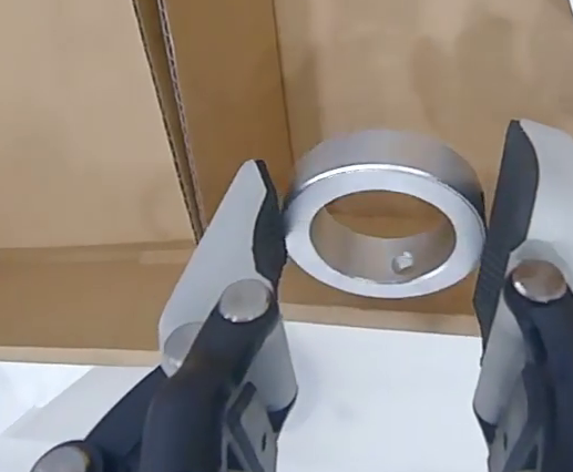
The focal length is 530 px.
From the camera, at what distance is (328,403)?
30.2 cm

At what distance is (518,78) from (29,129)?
23.1 centimetres

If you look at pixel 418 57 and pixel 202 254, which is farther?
pixel 418 57

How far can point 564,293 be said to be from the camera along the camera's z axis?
3.22 inches

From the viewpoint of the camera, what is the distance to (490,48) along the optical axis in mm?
179

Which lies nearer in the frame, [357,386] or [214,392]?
[214,392]

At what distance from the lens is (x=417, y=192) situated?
11.6 centimetres

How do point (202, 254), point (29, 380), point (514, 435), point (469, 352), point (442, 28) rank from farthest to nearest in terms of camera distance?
1. point (29, 380)
2. point (469, 352)
3. point (442, 28)
4. point (202, 254)
5. point (514, 435)

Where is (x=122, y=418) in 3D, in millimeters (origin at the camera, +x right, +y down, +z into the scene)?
(-23, 26, 91)

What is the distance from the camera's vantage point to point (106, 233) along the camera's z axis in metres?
0.299

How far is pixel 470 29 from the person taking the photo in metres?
0.179

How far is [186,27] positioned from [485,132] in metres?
0.114

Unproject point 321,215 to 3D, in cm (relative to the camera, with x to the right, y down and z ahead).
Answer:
(0.9, -0.4, 13.8)

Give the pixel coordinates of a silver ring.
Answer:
(374, 173)

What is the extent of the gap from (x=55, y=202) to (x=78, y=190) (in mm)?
16

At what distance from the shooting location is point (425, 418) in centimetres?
28.1

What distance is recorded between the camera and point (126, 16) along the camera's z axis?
0.229m

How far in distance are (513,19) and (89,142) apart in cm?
20.1
